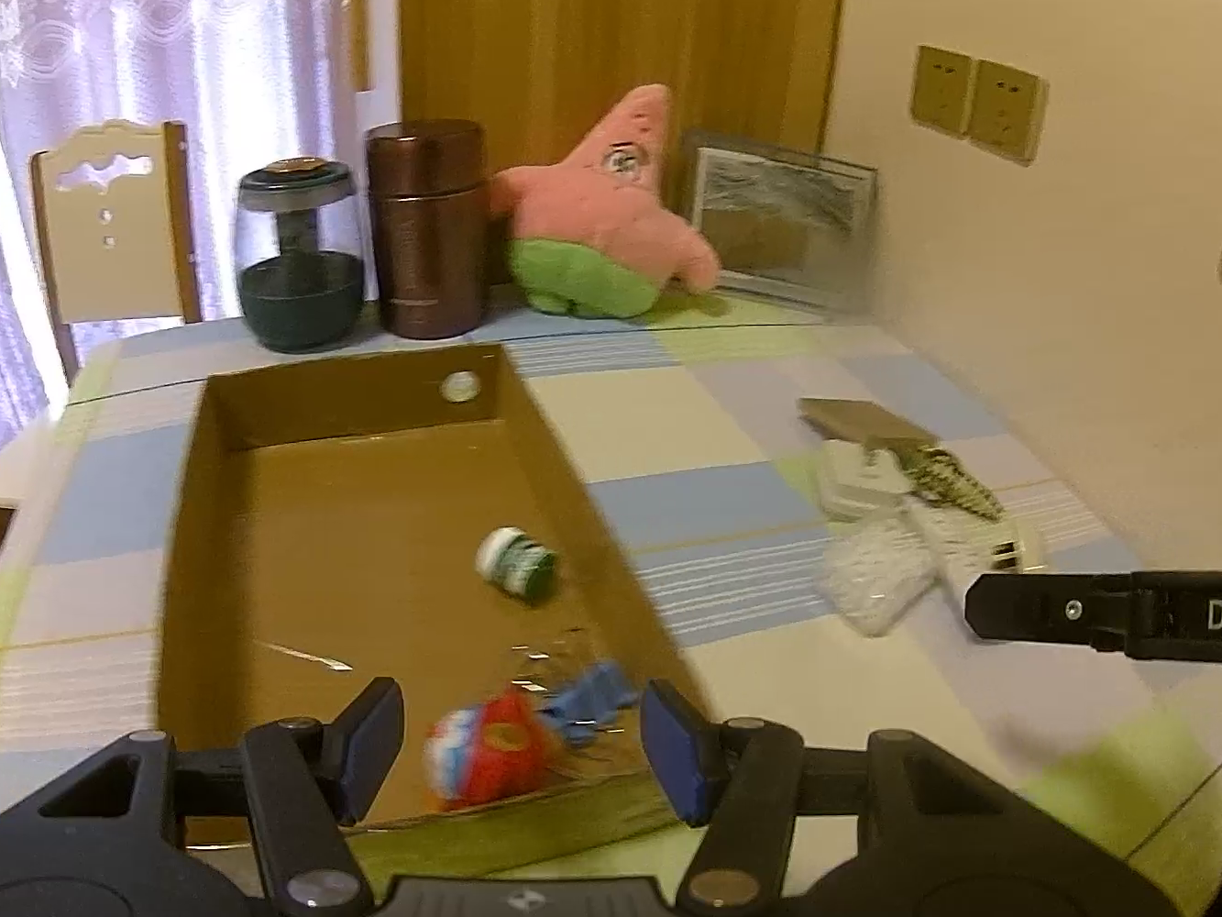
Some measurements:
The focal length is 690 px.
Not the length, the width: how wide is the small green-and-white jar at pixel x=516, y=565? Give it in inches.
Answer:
I'd put it at 1.3 in.
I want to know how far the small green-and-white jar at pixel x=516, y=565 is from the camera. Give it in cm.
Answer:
I'd say 35.9 cm.
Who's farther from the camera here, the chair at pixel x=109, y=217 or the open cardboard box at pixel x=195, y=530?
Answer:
The chair, I'd say.
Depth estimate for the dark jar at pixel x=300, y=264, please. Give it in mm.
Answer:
Roughly 552 mm from the viewpoint.
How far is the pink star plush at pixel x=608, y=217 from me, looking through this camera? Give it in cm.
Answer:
56.4 cm or so.
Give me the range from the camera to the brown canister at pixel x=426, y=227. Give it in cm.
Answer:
About 55.1 cm from the camera.
